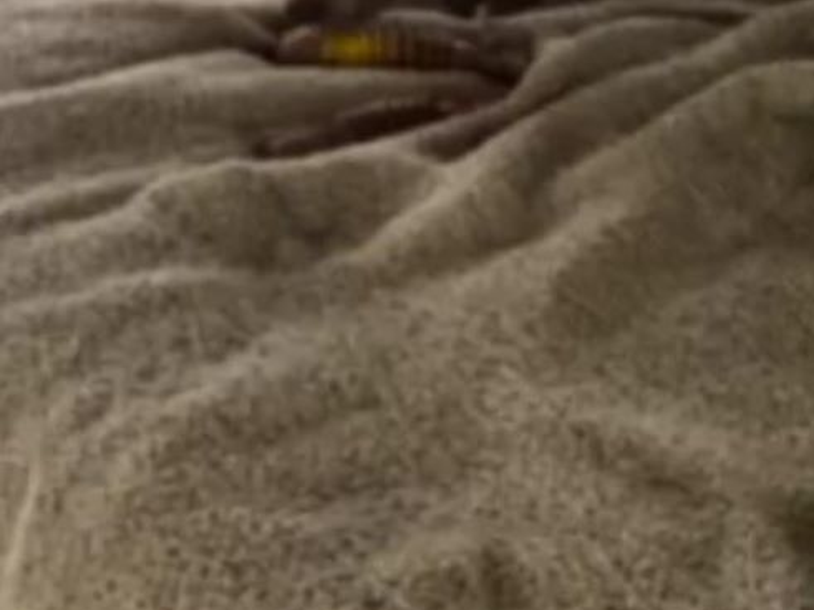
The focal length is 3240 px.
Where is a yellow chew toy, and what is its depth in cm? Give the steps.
Pixel: (398, 52)
Endpoints: (279, 42), (528, 62)
Apparent size = √((528 - 279)² + (62 - 42)²) = 250 px
Physical size ≈ 15.3 cm
Depth = focal length × physical size / apparent size = 3240 × 15.3 / 250 = 198.3 cm
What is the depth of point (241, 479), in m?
1.563
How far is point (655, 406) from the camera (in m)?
1.631
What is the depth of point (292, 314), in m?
1.689
